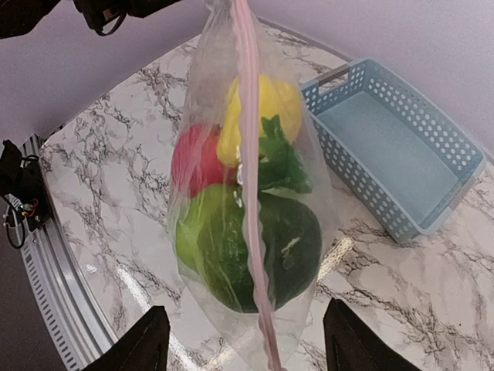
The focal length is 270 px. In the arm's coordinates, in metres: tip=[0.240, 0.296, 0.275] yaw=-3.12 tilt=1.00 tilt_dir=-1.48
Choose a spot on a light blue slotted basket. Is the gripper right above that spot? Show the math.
Light blue slotted basket: pixel (407, 161)
Spot straight below the gripper: (265, 323)
Offset right in the picture ~ 0.265 m
Offset up in the picture ~ 0.234 m
Picture right, in the arm's axes = (cos(yaw), sin(yaw)) = (cos(-3.12), sin(-3.12)) = (-1.000, -0.022)
Picture up, in the arm's axes = (-sin(yaw), cos(yaw)) = (0.022, -1.000)
Move = offset right * picture right + offset up * picture up = 0.265 * (-1.000, -0.022) + 0.234 * (0.022, -1.000) = (-0.260, -0.240) m
New position = tip + move = (0.240, 0.296) + (-0.260, -0.240) = (-0.020, 0.056) m
Length of the move = sqrt((-0.260)**2 + (-0.240)**2) = 0.354 m
Lined up (within 0.02 m)? 0.354 >= 0.02, so no
